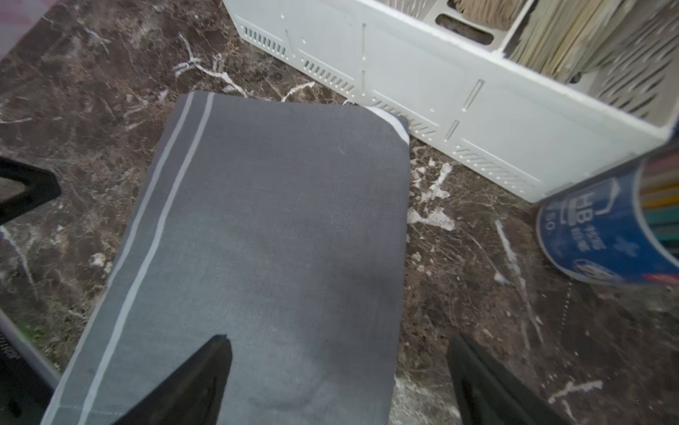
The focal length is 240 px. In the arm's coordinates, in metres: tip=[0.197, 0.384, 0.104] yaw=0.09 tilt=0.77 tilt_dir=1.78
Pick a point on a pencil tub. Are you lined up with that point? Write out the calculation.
Pencil tub: at (605, 228)
Where the gripper would land, going straight down: (351, 322)
Error right in the image ≈ 0.144 m
Error up in the image ≈ 0.054 m
Image right, in the arm's axes = (cos(yaw), sin(yaw)) = (cos(0.09), sin(0.09)) = (0.996, 0.090)
Image up, in the arm's axes = (-sin(yaw), cos(yaw)) = (-0.090, 0.996)
Move = error right * image right + error up * image up = 0.144 * (0.996, 0.090) + 0.054 * (-0.090, 0.996) = (0.139, 0.067) m
Goal = tip + move = (0.197, 0.384) + (0.139, 0.067) = (0.336, 0.451) m
Distance to move = sqrt(0.139^2 + 0.067^2) = 0.154 m
Lined up (within 0.02 m)? 0.154 >= 0.02, so no
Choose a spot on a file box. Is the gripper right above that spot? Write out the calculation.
File box: at (404, 73)
Where the gripper would land, going straight down: (351, 322)
Error right in the image ≈ 0.041 m
Error up in the image ≈ 0.157 m
Image right, in the arm's axes = (cos(yaw), sin(yaw)) = (cos(0.09), sin(0.09)) = (0.996, 0.090)
Image up, in the arm's axes = (-sin(yaw), cos(yaw)) = (-0.090, 0.996)
Move = error right * image right + error up * image up = 0.041 * (0.996, 0.090) + 0.157 * (-0.090, 0.996) = (0.027, 0.160) m
Goal = tip + move = (0.197, 0.384) + (0.027, 0.160) = (0.224, 0.544) m
Distance to move = sqrt(0.027^2 + 0.160^2) = 0.162 m
Lined up (within 0.02 m)? 0.162 >= 0.02, so no
